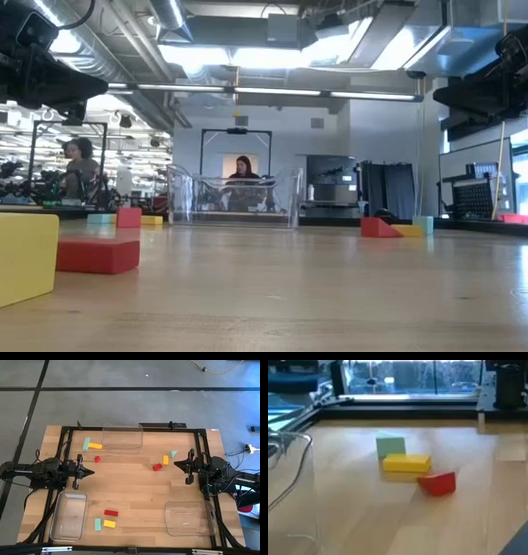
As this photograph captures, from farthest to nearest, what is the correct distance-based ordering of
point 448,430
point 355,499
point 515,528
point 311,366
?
point 311,366 > point 448,430 > point 355,499 > point 515,528

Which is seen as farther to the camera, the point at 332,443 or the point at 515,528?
the point at 332,443

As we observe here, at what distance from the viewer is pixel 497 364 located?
0.704 metres

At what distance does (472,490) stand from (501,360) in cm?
30.0

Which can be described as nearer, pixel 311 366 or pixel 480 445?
pixel 480 445

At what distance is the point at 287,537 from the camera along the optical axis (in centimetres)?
45.9

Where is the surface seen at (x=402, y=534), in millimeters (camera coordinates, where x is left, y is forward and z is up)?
(-6, 434, -82)

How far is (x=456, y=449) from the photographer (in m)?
0.640

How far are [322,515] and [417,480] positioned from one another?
12.9 centimetres

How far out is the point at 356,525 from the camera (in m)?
0.462

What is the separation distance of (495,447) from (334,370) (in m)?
2.015

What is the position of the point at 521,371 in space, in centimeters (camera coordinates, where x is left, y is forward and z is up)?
(-22.1, 69.5, 15.7)

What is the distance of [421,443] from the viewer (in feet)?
2.202

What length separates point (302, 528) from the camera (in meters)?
0.471

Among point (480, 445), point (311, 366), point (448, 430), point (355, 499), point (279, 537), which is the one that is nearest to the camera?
point (279, 537)

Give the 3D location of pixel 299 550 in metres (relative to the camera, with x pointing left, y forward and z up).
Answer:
(0.094, 0.431, -0.093)

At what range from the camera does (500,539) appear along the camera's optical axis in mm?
399

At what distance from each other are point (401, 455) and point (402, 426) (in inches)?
6.46

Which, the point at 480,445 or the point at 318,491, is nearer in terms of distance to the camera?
the point at 318,491

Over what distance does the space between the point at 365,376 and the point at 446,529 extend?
113.66 inches

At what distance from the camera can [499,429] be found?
2.325ft

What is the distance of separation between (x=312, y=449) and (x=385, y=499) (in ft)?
0.747

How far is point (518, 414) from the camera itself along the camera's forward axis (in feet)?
2.371
